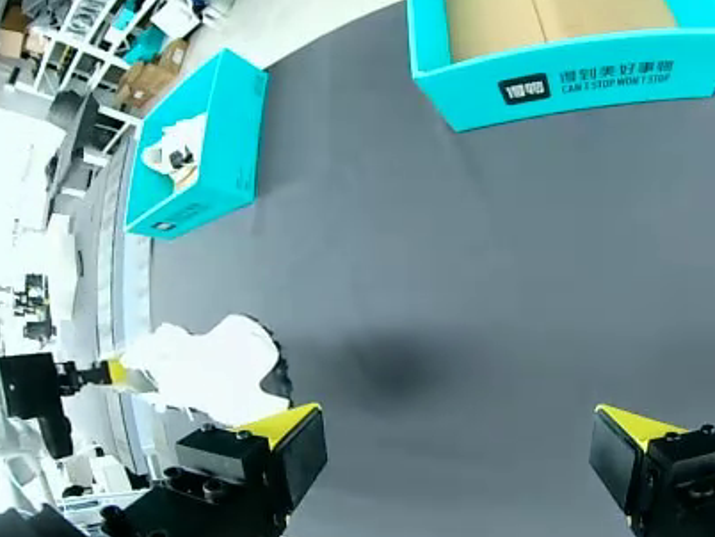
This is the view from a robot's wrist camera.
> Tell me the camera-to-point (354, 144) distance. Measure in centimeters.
57.1 cm
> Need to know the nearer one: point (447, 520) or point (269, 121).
point (447, 520)
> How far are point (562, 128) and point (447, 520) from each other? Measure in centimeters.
55.8 cm
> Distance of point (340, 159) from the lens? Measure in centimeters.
58.3 cm
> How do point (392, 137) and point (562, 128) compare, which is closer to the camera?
point (562, 128)
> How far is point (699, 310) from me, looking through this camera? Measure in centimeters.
28.4 cm
